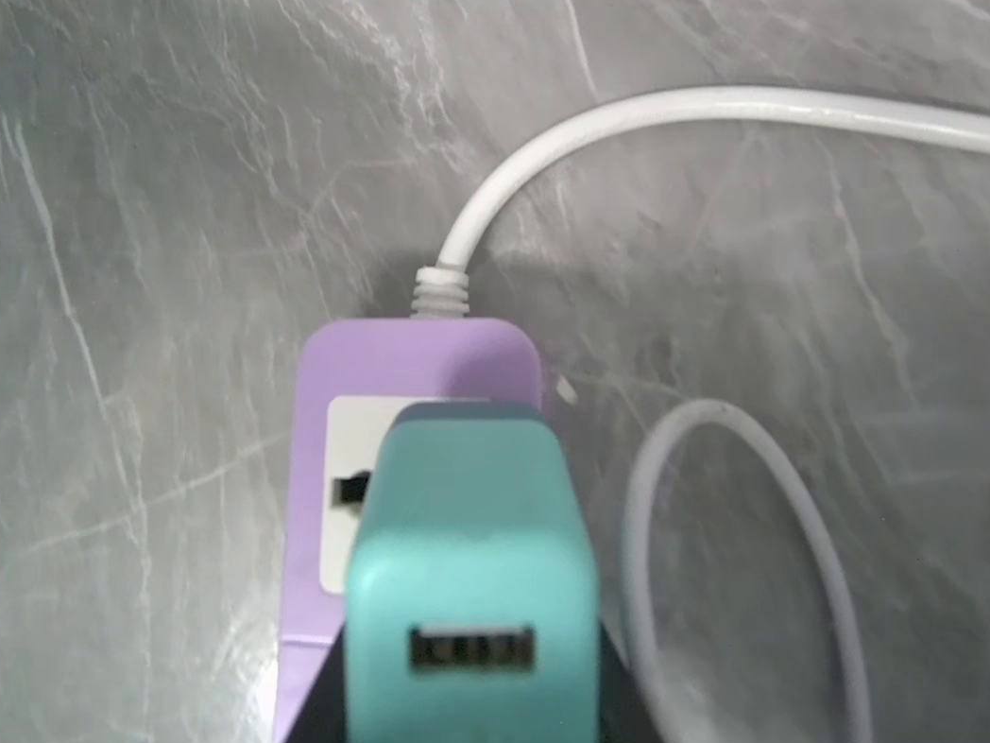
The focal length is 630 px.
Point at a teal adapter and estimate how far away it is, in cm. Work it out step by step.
Location: (470, 602)
Edges: (343, 635), (600, 635)
Size in the image = 600 − 343 = 257 px
Actual size ≈ 2.6 cm
Depth = focal length × actual size ÷ size in the image = 630 × 2.6 ÷ 257 = 6.4 cm
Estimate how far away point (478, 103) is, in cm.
13.4
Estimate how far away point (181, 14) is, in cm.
14.9
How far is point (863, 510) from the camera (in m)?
0.113
